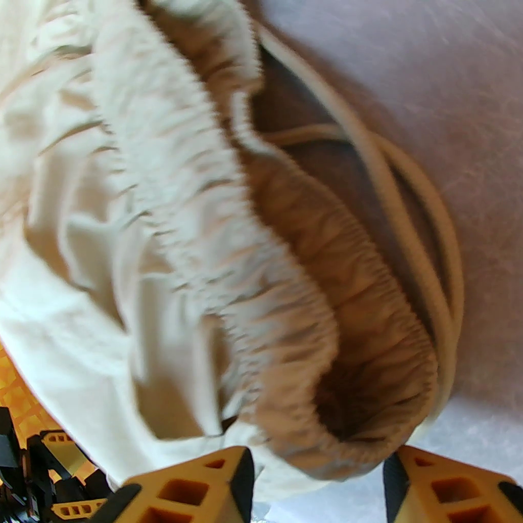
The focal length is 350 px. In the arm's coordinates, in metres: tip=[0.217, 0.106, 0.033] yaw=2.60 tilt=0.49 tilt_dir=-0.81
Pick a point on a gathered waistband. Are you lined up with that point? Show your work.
Gathered waistband: pixel (307, 286)
Where the gripper would land: (325, 433)
Error right in the picture ≈ -0.008 m
Error up in the picture ≈ 0.046 m
Picture right, in the arm's axes = (cos(yaw), sin(yaw)) = (cos(2.60), sin(2.60)) = (-0.857, 0.516)
Picture up, in the arm's axes = (-sin(yaw), cos(yaw)) = (-0.516, -0.857)
Move = error right × picture right + error up × picture up = -0.008 × (-0.857, 0.516) + 0.046 × (-0.516, -0.857) = (-0.017, -0.044) m
Target = tip + move = (0.217, 0.106) + (-0.017, -0.044) = (0.200, 0.062) m
Length of the move = √((-0.017)² + (-0.044)²) = 0.047 m
Lined up (within 0.02 m)? 0.047 ≥ 0.02, so no
